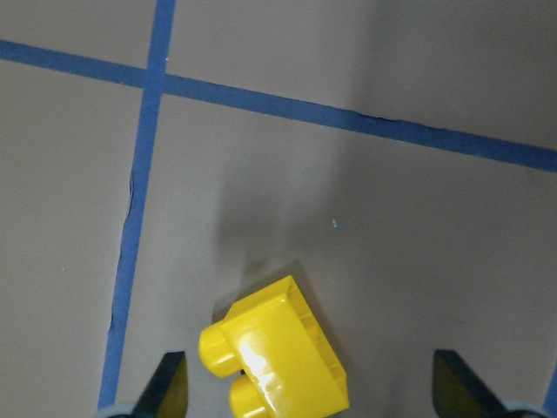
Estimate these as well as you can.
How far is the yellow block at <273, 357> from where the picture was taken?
17 cm

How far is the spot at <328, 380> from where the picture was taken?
17 cm

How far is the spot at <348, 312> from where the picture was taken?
20 cm

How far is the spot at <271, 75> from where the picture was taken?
19 cm

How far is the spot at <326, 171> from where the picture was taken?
19 cm

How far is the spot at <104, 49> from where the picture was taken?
19 cm

